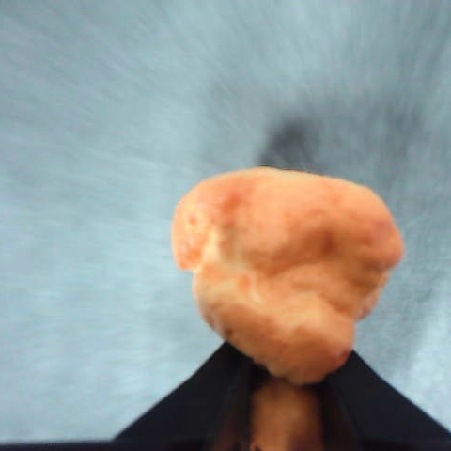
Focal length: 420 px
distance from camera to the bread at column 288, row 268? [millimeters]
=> 88 mm
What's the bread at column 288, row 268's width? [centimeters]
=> 5.1 cm
